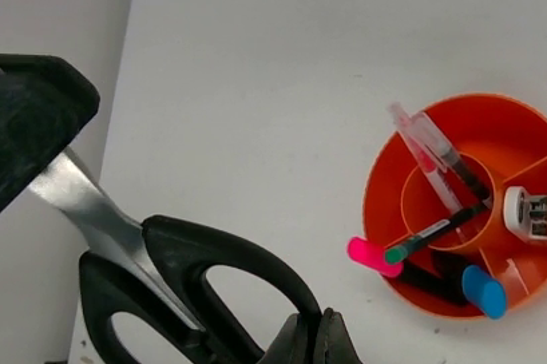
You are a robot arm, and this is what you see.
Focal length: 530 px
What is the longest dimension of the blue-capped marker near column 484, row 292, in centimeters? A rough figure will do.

4 centimeters or so.

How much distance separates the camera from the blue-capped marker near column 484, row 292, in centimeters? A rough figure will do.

I'd estimate 31 centimeters.

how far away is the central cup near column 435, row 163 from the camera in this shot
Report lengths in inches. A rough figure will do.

13 inches or so.

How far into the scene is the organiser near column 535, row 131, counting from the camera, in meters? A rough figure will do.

The camera is 0.35 meters from the organiser near column 535, row 131.

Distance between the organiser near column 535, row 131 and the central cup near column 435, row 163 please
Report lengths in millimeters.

Somewhere around 81 millimeters.

